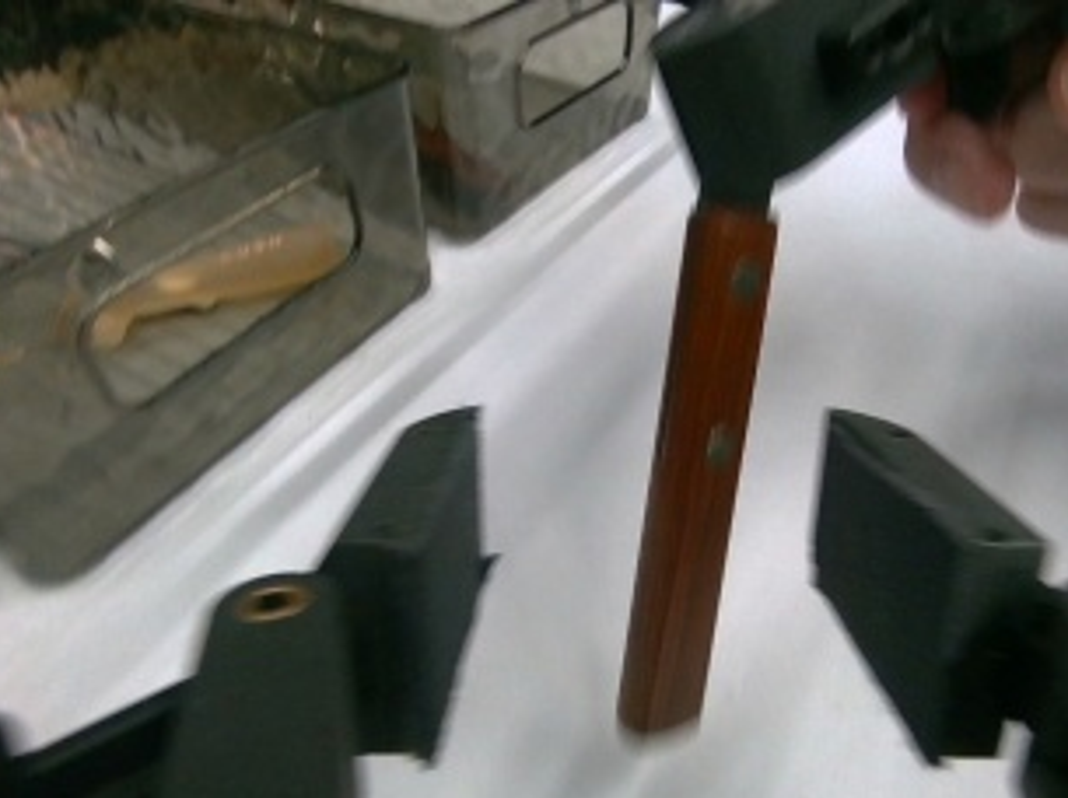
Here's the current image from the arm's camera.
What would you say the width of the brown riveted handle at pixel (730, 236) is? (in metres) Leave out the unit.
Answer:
0.014
